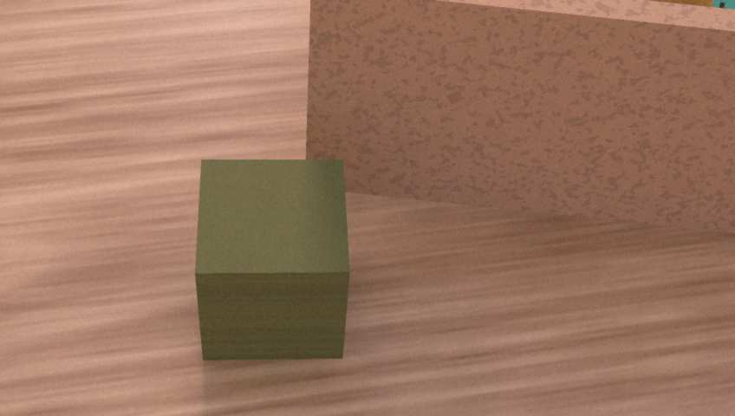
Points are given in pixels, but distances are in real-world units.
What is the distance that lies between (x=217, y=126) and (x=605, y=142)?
12.0 cm

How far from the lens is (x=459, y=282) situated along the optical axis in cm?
31.4

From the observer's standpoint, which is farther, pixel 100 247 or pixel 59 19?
pixel 59 19

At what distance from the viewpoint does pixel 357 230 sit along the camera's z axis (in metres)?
0.324

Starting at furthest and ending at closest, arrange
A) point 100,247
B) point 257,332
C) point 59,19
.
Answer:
point 59,19, point 100,247, point 257,332

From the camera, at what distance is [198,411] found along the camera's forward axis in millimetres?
282

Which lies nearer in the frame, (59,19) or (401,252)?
(401,252)

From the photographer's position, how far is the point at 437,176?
1.066ft

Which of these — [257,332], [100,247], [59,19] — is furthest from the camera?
[59,19]

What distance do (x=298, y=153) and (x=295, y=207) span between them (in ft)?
0.217

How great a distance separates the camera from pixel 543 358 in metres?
0.299

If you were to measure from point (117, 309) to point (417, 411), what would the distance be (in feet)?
0.280

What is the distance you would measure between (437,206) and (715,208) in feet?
0.267

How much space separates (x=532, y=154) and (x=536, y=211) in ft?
0.081

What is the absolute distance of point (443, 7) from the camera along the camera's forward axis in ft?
0.913

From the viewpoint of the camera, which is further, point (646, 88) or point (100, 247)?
point (100, 247)

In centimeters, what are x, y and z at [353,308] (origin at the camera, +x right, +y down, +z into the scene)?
(-0.4, 2.8, 30.6)

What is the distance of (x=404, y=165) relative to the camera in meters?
0.323

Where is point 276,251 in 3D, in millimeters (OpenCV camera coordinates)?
(-22, 11, 269)

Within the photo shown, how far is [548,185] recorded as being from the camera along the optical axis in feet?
1.063

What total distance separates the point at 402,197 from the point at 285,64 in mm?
68

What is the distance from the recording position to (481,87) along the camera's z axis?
0.976 feet

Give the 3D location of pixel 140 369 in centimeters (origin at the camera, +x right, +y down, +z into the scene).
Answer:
(-5.9, 4.2, 28.9)
